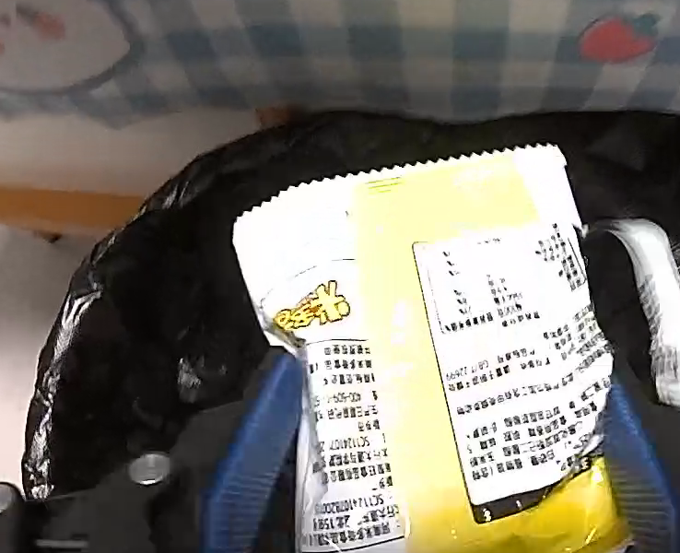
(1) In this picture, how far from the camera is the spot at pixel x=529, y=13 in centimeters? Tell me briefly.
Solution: Approximately 13 centimetres.
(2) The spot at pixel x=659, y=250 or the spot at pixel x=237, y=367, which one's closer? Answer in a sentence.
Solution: The spot at pixel x=659, y=250 is closer to the camera.
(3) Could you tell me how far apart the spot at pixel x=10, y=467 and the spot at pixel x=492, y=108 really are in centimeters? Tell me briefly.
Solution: Close to 57 centimetres.
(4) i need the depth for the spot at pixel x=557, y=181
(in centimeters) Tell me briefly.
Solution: Approximately 12 centimetres.
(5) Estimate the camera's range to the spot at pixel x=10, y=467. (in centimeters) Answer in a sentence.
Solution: The depth is 50 centimetres.
